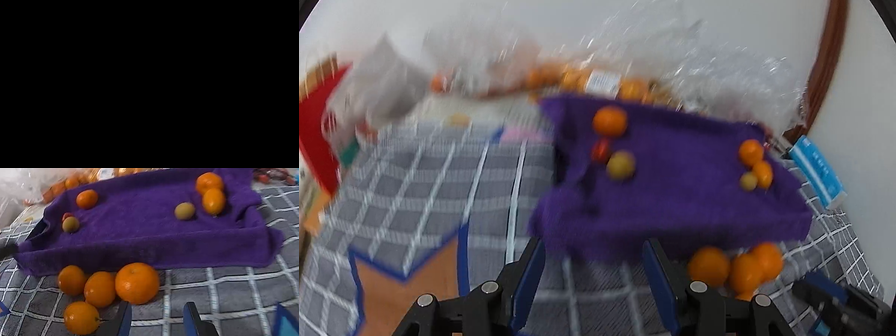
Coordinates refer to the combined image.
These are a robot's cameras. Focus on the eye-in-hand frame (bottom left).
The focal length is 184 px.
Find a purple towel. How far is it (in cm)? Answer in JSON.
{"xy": [141, 224], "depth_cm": 24.9}
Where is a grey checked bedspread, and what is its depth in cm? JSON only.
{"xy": [212, 296], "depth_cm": 16.0}
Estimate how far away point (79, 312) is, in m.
0.144
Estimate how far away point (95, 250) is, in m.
0.185
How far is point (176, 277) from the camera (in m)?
0.184
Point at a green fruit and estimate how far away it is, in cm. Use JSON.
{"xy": [184, 211], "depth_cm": 22.8}
